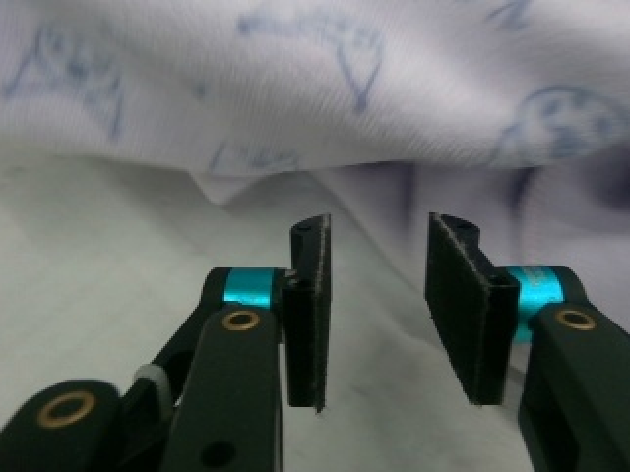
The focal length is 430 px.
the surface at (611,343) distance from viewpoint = 0.060 m.
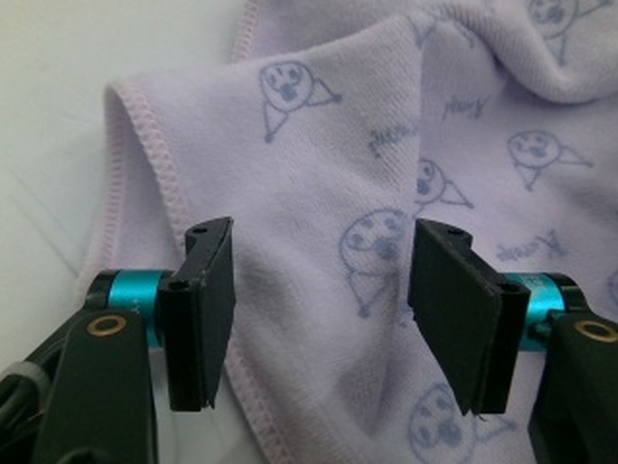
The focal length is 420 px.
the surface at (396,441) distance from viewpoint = 0.089 m.
